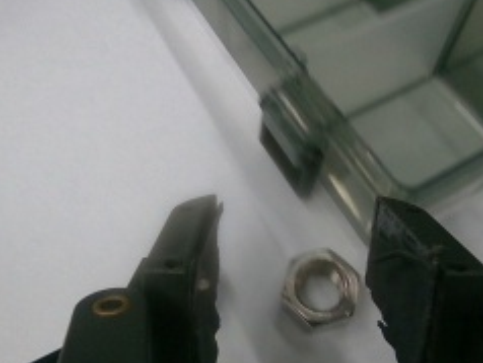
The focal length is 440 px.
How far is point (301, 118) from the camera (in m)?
0.123
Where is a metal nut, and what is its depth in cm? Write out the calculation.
Location: (315, 264)
Endpoints: (292, 261), (348, 317)
Size in pixels = √((348 - 292)² + (317 - 261)²) = 79 px
Actual size ≈ 2.2 cm
Distance = focal length × actual size / size in pixels = 440 × 2.2 / 79 = 12.3 cm
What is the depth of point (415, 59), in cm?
15.0
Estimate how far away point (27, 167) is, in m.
0.158
